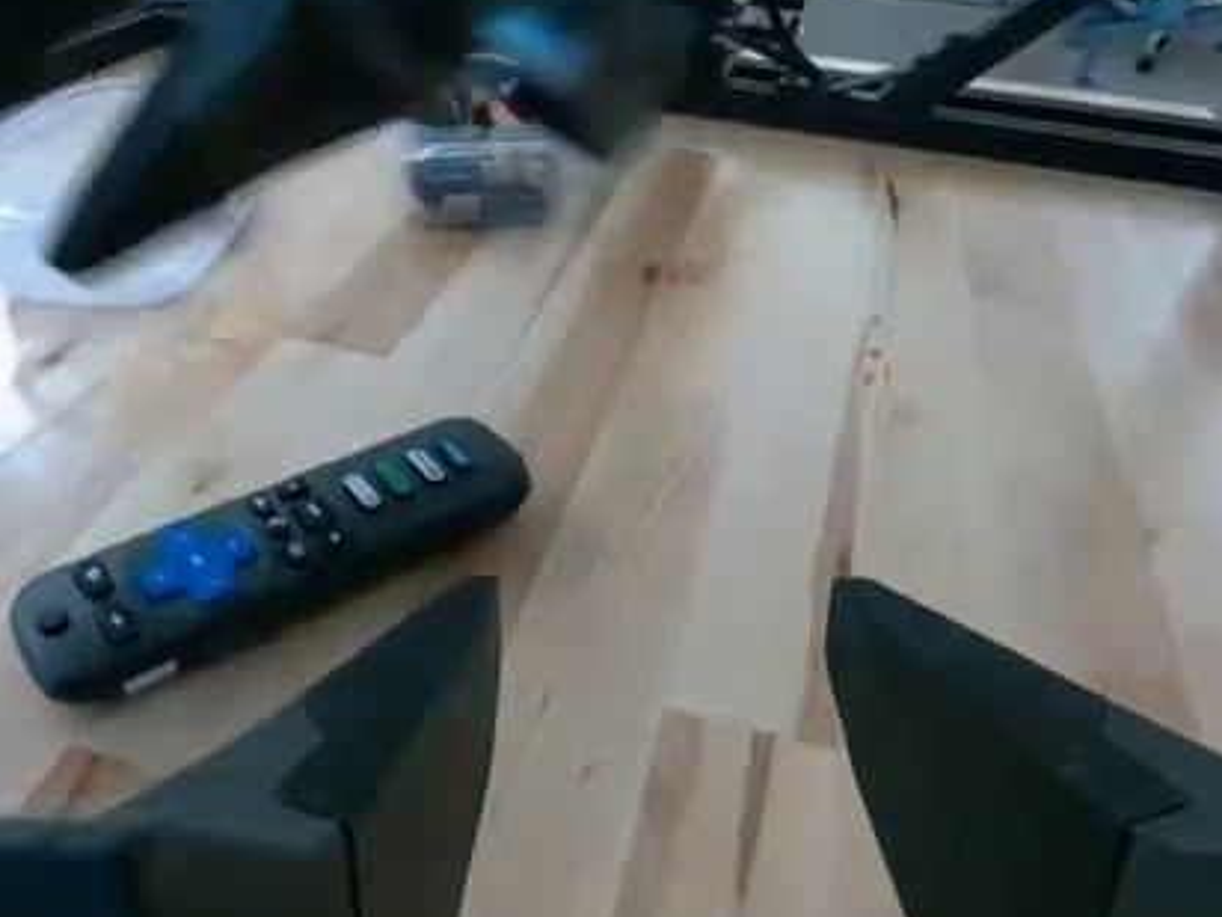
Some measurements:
the remote at (274, 547) estimated length: 0.139 meters
viewer distance to the remote at (274, 547): 0.253 meters
